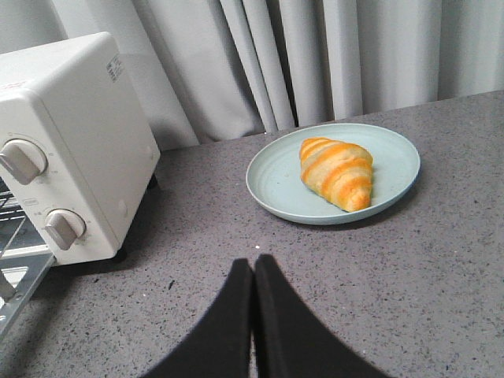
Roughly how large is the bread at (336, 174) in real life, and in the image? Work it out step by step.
Real size ~ 7.8 cm
Edges: (301, 170), (372, 179)
Size in pixels = sqrt((372 - 301)**2 + (179 - 170)**2) = 72 px
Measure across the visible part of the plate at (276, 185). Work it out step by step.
Real size ~ 19.7 cm
Edges: (246, 179), (419, 169)
Size in pixels = sqrt((419 - 246)**2 + (179 - 169)**2) = 173 px
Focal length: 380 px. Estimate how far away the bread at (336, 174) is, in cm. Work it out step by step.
Depth = focal length * real size / size in pixels = 380 * 7.8 / 72 = 41.2 cm
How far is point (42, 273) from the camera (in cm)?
38.2
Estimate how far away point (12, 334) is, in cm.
37.4
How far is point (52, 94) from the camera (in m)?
0.334
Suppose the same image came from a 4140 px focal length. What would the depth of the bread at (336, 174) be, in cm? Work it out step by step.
Depth = focal length * real size / size in pixels = 4140 * 7.8 / 72 = 448.5 cm
